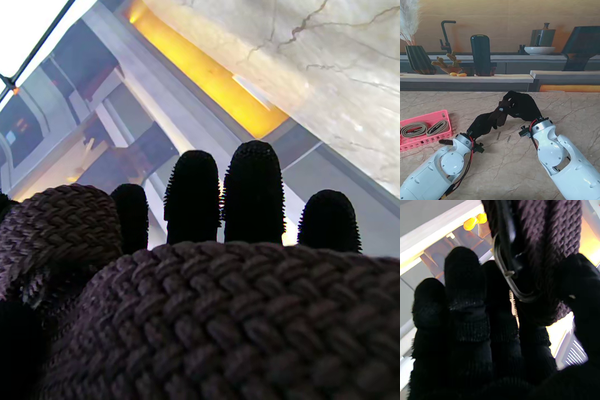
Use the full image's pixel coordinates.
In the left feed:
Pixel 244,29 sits 0.383 m from the camera.
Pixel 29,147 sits 0.836 m from the camera.
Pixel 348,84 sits 0.284 m from the camera.
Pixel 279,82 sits 0.433 m from the camera.
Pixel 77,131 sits 0.759 m from the camera.
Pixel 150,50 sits 0.756 m from the camera.
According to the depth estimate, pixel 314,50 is 0.286 m from the camera.
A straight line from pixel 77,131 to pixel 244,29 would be 0.527 m long.
